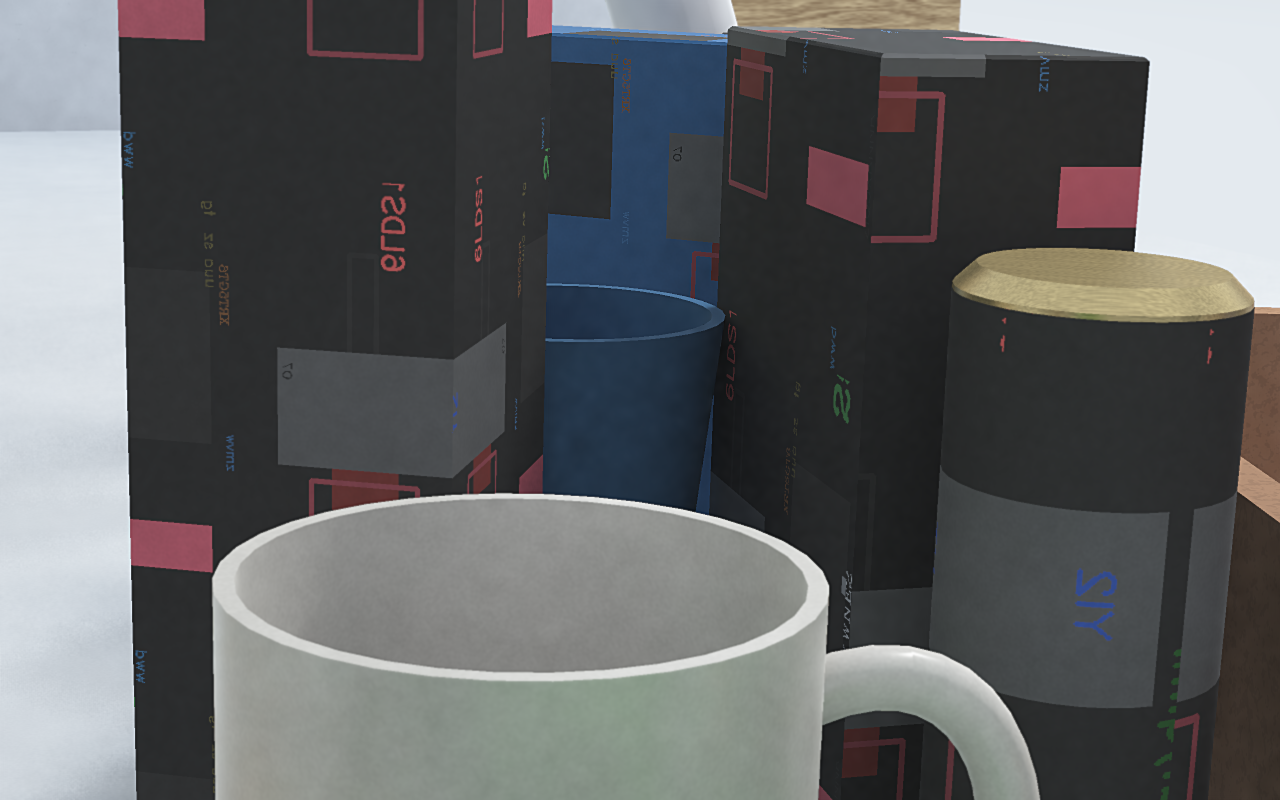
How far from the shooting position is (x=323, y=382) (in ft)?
1.267

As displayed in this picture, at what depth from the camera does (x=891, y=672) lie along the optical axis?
0.314 meters

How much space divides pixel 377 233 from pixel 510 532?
6.5 cm

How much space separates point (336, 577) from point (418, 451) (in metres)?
0.053

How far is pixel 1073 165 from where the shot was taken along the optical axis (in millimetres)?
419

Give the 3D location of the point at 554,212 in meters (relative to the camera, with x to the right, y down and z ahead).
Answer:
(-0.023, -0.051, 0.576)

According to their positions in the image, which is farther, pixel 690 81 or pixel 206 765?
pixel 690 81

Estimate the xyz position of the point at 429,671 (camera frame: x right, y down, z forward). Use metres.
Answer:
(-0.026, 0.034, 0.267)

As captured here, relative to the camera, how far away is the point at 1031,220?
41.9 cm

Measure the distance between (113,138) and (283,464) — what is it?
146.8cm

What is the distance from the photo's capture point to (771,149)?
0.467 meters

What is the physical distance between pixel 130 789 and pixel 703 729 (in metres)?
0.236

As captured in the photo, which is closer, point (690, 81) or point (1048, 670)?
point (1048, 670)

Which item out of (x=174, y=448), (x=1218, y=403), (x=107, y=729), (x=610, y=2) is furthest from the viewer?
(x=610, y=2)

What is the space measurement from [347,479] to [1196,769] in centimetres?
16.3

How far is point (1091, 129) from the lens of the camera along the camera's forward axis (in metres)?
0.418

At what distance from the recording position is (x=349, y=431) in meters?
0.387

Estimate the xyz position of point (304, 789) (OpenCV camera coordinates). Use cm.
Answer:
(-4.4, 5.1, 27.7)

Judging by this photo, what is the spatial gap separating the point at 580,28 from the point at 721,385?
138 mm

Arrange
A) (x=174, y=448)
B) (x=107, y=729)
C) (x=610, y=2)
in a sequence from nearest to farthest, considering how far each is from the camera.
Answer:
(x=174, y=448), (x=107, y=729), (x=610, y=2)

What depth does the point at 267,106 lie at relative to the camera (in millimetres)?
377

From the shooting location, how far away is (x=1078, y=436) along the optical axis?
36.0 cm
